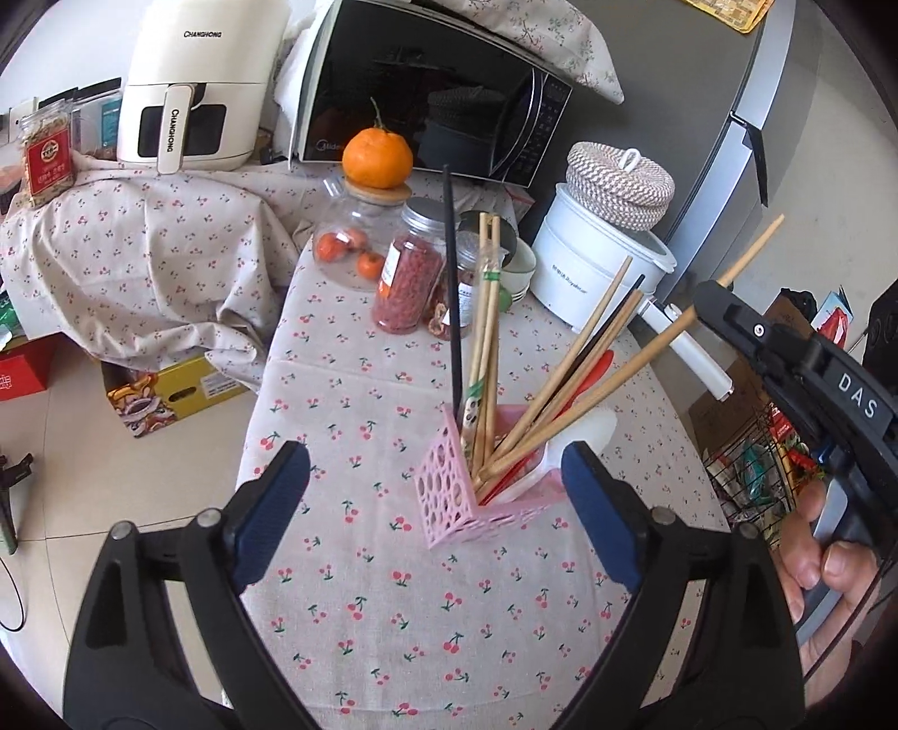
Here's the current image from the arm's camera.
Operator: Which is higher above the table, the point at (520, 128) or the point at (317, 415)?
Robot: point at (520, 128)
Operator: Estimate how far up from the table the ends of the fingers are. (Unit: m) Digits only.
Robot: 0.150
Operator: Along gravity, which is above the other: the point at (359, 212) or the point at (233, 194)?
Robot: point at (359, 212)
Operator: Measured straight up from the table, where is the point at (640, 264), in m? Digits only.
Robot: 0.155
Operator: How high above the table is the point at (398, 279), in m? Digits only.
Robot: 0.072
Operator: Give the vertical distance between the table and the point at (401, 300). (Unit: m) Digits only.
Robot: 0.049
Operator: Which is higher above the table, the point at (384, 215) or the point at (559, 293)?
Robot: point at (384, 215)
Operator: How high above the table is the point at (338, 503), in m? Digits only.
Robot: 0.000
